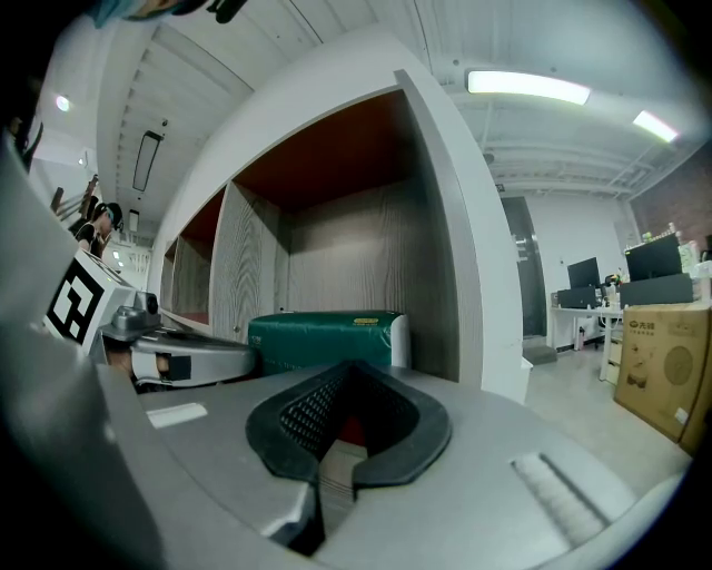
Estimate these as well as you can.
**Question:** Quick one: depth of the point at (x=378, y=296)?
**Answer:** 22.3 centimetres

**Question:** What depth does the camera see the point at (x=220, y=351) at?
**Answer:** 10.4 centimetres

**Question:** Distance of the point at (x=488, y=347) from the lens?
**Answer:** 16.1 centimetres

**Question:** Please tell me the depth of the point at (x=368, y=183) as seen from the camera.
**Answer:** 23.4 centimetres

**Question:** Between the point at (x=368, y=183) and the point at (x=238, y=161), what's the distance?
**Answer:** 56.2 centimetres

**Question:** How far from the point at (x=220, y=351) is the point at (x=488, y=347)?
**Answer:** 27.0 centimetres

**Question:** Can you tell if the point at (x=504, y=231) is closer to the camera than the point at (x=238, y=161)?
**Answer:** yes

